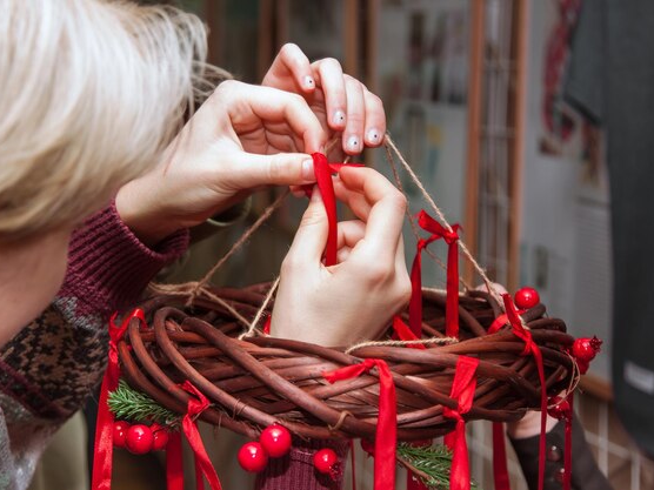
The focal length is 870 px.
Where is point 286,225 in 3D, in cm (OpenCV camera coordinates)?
(-12, -6, 264)

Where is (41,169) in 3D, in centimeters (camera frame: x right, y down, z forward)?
(-16, -4, 48)

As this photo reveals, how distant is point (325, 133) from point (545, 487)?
1.31 feet

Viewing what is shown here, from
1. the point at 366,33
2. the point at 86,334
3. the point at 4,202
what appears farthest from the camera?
the point at 366,33

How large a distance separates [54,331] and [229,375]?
380 millimetres

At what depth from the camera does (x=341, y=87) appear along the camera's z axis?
0.80m

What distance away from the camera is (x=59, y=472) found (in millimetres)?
1265

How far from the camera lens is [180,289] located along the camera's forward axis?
78 centimetres

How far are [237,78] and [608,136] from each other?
28.1 inches

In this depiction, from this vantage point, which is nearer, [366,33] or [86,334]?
[86,334]

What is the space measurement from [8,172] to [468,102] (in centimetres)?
150

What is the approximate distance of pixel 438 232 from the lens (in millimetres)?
729

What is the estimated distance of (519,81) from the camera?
1713mm

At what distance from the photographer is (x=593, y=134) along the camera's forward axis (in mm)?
1560

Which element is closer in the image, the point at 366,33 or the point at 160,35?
the point at 160,35

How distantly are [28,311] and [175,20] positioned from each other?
0.99 ft

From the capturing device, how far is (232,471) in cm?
102

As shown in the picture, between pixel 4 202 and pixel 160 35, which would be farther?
pixel 160 35

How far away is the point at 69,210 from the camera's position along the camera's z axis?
0.51 m

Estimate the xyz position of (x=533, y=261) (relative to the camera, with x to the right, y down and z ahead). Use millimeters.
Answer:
(420, 34, 1757)

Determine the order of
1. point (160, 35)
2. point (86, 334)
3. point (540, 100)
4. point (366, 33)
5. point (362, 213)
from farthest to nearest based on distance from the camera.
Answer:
1. point (366, 33)
2. point (540, 100)
3. point (86, 334)
4. point (362, 213)
5. point (160, 35)

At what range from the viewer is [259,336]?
0.65m

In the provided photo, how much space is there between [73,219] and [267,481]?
255 mm
